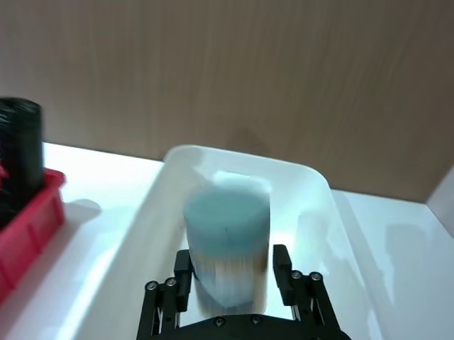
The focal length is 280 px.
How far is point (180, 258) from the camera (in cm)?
14.9
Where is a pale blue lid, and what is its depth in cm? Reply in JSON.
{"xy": [228, 219], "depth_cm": 12.4}
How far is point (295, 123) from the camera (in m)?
0.46
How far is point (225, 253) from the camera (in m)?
0.13
